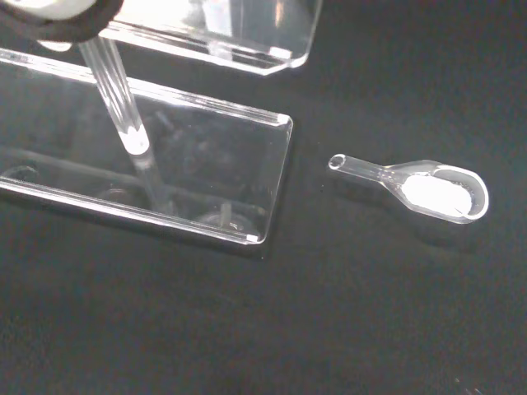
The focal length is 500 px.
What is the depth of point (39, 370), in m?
0.291
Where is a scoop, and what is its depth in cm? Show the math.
Location: (436, 189)
Edges: (331, 159), (488, 204)
Apparent span = √((488 - 331)² + (204 - 159)²) = 163 px
True span ≈ 10.6 cm
Distance = focal length × true span / apparent span = 500 × 10.6 / 163 = 32.5 cm
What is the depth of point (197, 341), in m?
0.302
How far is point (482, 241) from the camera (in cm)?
33.7
